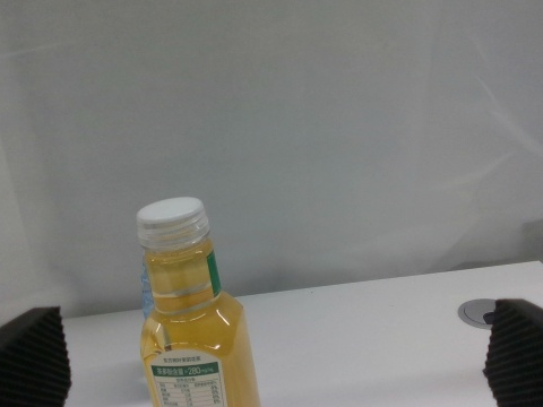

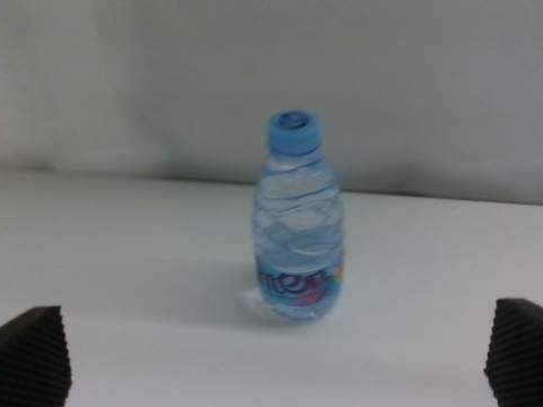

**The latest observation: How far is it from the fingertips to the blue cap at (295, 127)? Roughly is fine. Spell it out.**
nineteen centimetres

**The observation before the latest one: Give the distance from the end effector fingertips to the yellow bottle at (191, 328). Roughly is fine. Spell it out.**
eighteen centimetres

